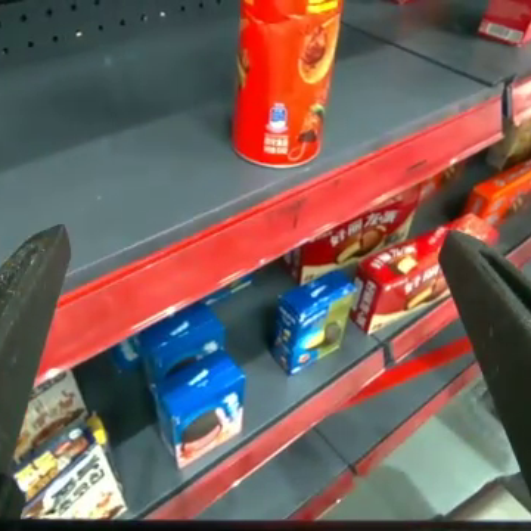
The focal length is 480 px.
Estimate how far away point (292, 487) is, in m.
0.951
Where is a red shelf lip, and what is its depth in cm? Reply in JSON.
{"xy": [123, 301], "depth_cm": 27.2}
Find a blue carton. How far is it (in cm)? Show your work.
Pixel: (316, 303)
Edge pixels: (274, 342), (352, 296)
Apparent span = √((352 − 274)² + (342 − 296)²) = 91 px
Actual span ≈ 12.0 cm
Distance from the camera = focal length × actual span ÷ apparent span = 480 × 12.0 ÷ 91 = 63.3 cm
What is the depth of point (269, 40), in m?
0.281
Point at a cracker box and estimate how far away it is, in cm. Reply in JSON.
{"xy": [401, 282], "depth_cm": 68.0}
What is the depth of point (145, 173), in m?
0.328
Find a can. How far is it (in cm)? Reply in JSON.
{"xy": [286, 27], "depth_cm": 27.4}
